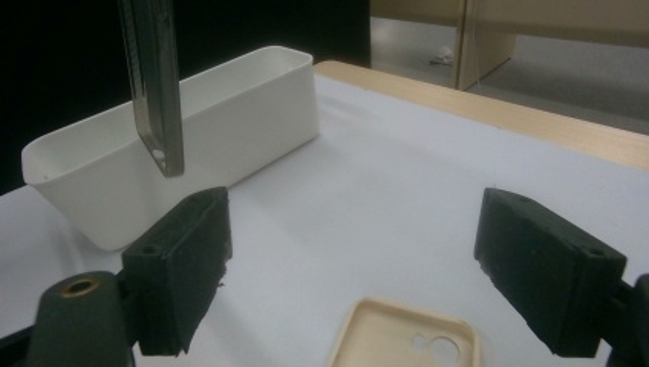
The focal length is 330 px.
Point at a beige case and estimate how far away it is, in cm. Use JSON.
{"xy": [392, 335], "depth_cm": 21.5}
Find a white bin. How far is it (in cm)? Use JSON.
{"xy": [91, 170], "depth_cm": 26.1}
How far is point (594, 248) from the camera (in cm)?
6.4
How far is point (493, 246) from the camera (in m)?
0.09
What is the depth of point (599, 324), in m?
0.07
